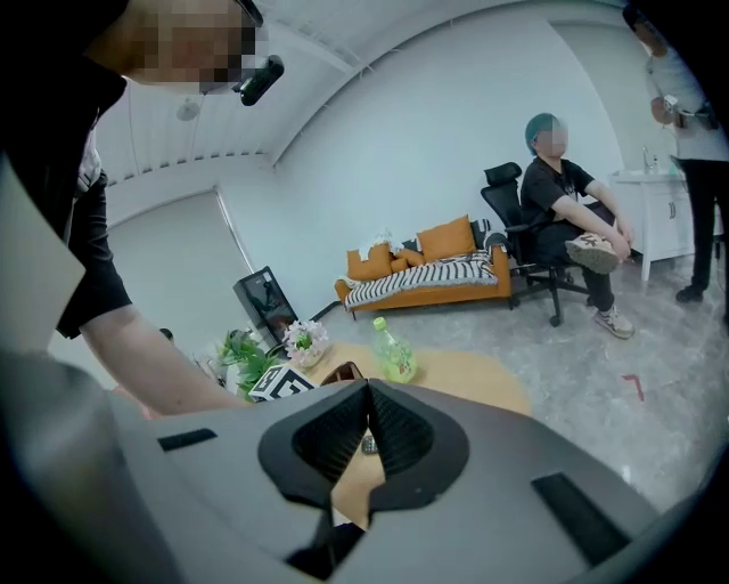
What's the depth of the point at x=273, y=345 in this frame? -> 2150 mm or so.
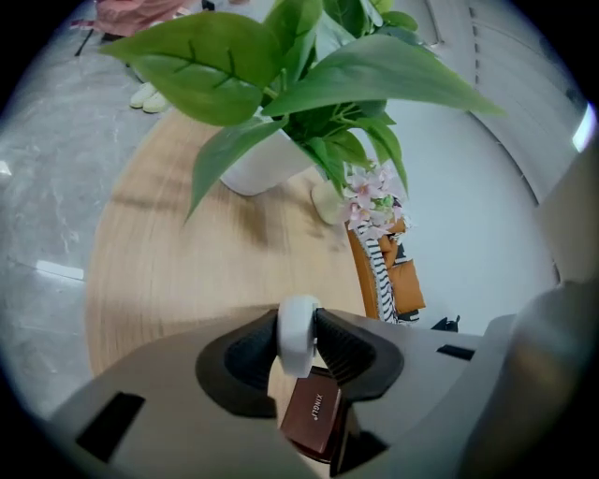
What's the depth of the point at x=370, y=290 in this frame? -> 1063 mm or so.
